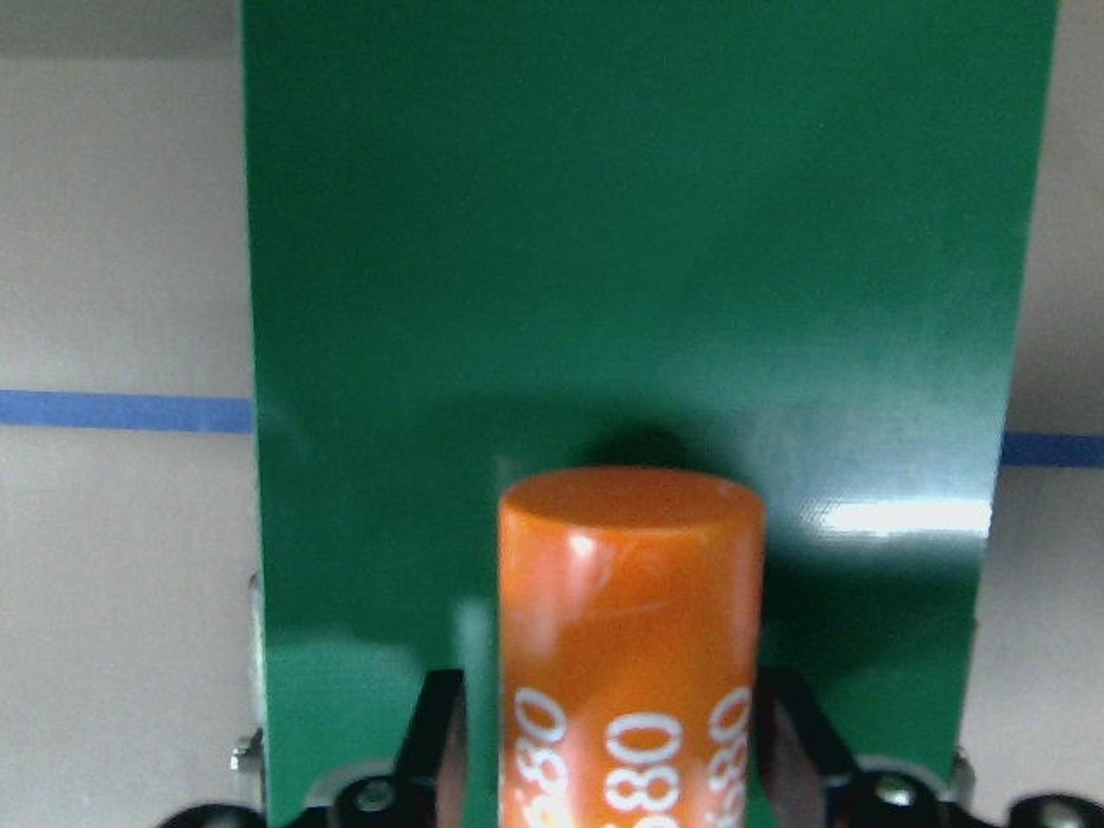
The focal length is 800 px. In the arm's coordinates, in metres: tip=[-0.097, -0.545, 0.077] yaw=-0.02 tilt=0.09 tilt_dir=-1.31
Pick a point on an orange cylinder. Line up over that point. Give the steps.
Orange cylinder: pixel (630, 568)
Where the gripper would land: (618, 703)
Error right in the image ≈ -0.001 m
Error up in the image ≈ 0.039 m
Image right, in the arm's axes = (cos(yaw), sin(yaw)) = (cos(-0.02), sin(-0.02)) = (1.000, -0.020)
Image up, in the arm's axes = (-sin(yaw), cos(yaw)) = (0.020, 1.000)
Move = error right × image right + error up × image up = -0.001 × (1.000, -0.020) + 0.039 × (0.020, 1.000) = (0.000, 0.039) m
Target = tip + move = (-0.097, -0.545) + (0.000, 0.039) = (-0.097, -0.506) m
Length of the move = √(0.000² + 0.039²) = 0.039 m
Lined up to begin with (within 0.02 m)? 0.039 ≥ 0.02, so no
